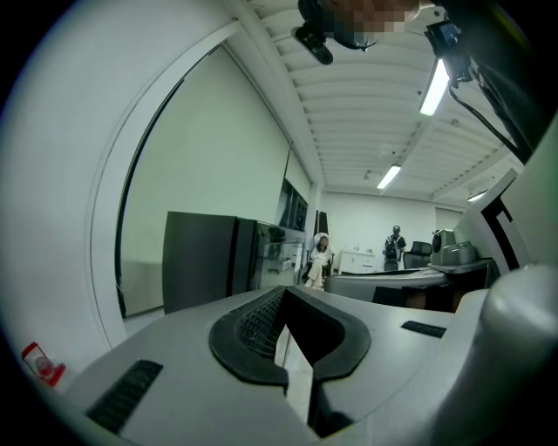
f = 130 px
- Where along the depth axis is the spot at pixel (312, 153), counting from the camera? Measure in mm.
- Roughly 2734 mm.
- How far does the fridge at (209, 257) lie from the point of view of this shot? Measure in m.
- Roughly 0.258 m.
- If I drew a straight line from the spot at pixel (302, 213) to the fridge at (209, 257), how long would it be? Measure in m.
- Roughly 3.287 m.
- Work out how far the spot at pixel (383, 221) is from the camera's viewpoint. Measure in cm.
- Roughly 367.1 cm.
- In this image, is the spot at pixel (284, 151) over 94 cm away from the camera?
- Yes.
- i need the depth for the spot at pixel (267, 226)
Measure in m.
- Roughly 0.259 m.
